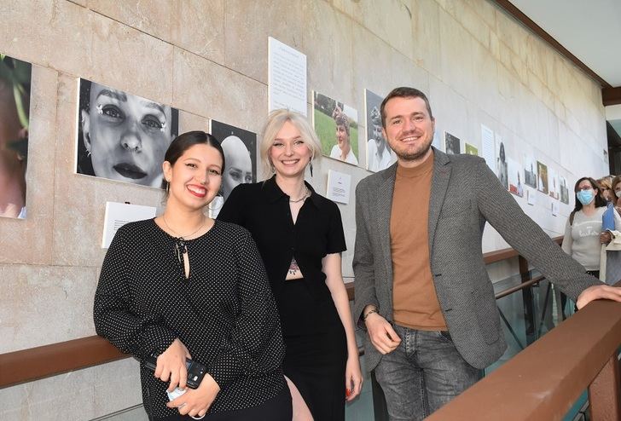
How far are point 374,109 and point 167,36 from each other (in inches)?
82.6

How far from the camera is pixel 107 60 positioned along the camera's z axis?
2240 mm

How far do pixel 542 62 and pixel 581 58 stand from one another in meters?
1.52

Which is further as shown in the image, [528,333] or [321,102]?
[528,333]

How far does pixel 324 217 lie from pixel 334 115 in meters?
1.76

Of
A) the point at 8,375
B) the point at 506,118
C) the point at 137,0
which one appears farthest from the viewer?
the point at 506,118

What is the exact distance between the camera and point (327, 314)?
2061 mm

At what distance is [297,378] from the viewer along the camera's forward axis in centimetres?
197

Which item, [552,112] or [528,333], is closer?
[528,333]

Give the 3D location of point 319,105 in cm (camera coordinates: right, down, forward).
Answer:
(6, -69, 363)

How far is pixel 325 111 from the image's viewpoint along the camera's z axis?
12.1 feet

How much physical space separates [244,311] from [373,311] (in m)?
0.62

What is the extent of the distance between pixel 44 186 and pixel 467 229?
1.52m

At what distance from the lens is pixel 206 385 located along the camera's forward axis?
4.78 ft

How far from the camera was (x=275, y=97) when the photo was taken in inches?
126

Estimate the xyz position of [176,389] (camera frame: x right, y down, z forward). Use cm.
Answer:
(-36, 47, 146)

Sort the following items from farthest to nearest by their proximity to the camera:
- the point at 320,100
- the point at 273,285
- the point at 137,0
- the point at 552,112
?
1. the point at 552,112
2. the point at 320,100
3. the point at 137,0
4. the point at 273,285

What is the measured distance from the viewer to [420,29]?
5180 millimetres

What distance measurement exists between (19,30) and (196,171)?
88 centimetres

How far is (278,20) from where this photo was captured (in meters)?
3.30

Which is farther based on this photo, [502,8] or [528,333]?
[502,8]

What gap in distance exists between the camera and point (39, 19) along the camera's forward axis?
6.55ft

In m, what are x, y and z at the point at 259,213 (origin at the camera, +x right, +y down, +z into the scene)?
(-0.19, 0.01, 2.06)
